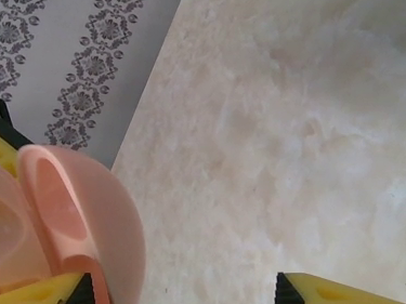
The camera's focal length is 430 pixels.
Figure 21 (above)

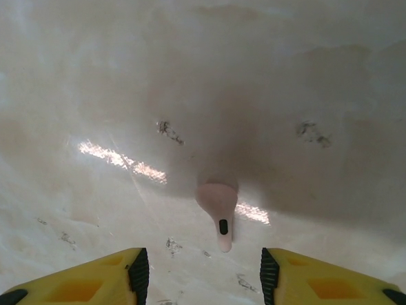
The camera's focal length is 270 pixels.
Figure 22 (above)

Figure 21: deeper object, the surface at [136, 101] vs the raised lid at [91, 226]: the surface at [136, 101]
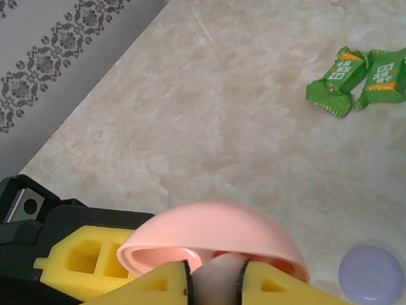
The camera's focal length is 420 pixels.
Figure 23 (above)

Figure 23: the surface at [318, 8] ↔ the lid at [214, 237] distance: 55.7 cm
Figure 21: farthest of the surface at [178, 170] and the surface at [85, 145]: the surface at [85, 145]
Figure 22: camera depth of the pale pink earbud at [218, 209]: 10.4 cm
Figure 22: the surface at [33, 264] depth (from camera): 14.6 cm
